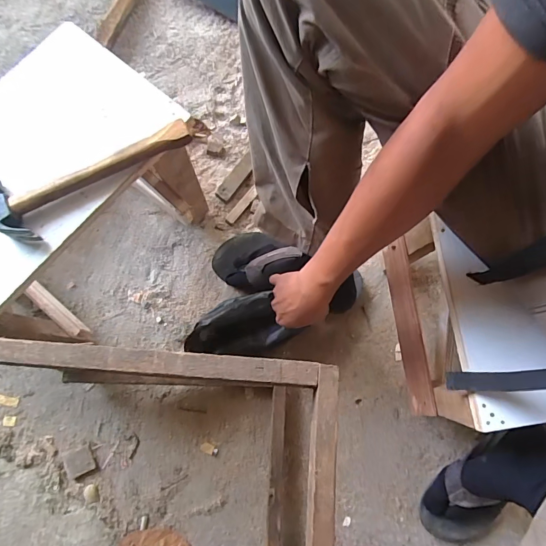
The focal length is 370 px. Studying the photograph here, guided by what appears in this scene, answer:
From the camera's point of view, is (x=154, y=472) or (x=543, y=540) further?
(x=154, y=472)

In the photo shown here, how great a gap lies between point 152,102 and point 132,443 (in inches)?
21.57

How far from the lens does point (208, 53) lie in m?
0.807

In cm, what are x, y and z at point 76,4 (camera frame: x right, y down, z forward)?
(-41.8, -56.7, 81.7)

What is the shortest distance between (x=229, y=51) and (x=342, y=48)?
56.1 centimetres

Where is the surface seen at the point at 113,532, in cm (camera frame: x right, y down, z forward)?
(-26.2, 42.7, 59.4)

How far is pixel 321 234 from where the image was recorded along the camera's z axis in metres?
0.517

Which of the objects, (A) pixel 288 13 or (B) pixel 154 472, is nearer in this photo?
(A) pixel 288 13

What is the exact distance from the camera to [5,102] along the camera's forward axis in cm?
48.4

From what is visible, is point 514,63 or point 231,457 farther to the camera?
point 231,457

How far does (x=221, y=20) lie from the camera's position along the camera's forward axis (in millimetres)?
818

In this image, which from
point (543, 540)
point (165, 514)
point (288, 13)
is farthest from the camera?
point (165, 514)

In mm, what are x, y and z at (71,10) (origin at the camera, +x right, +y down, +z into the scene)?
(-427, -554, 814)

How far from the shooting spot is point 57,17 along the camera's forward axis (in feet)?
2.644

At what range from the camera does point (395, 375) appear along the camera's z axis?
2.245 ft

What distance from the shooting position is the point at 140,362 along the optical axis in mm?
361

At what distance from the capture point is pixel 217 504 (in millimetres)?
623

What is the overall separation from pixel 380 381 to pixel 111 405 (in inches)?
19.28

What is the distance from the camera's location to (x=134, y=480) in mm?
627

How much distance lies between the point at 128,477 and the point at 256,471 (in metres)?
0.222

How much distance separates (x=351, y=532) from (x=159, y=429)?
37.2cm

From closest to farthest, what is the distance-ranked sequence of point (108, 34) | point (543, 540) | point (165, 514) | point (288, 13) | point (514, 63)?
point (514, 63) < point (288, 13) < point (543, 540) < point (165, 514) < point (108, 34)

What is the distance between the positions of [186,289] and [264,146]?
331 millimetres
